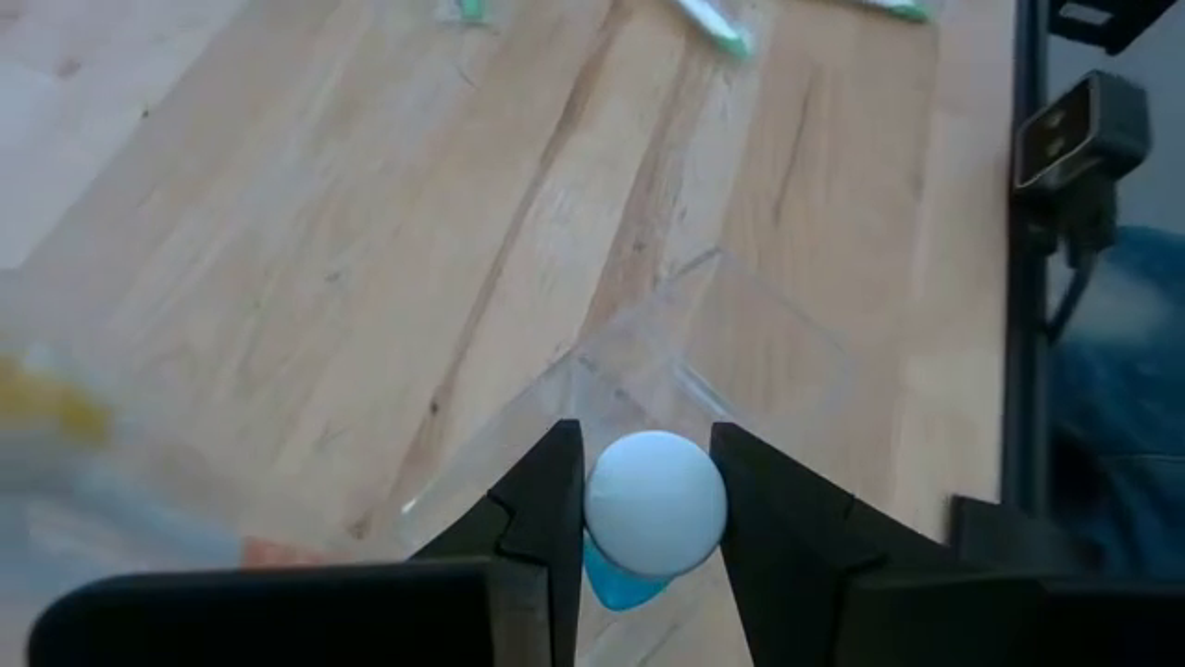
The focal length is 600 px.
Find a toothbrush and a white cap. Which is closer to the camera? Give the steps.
Toothbrush: pixel (730, 36), depth ≈ 33.2 cm
White cap: pixel (656, 501), depth ≈ 8.8 cm
Depths: 8.8 < 33.2
Closer: white cap
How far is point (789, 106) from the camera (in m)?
0.32
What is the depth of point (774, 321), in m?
0.27
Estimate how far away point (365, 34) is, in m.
0.32
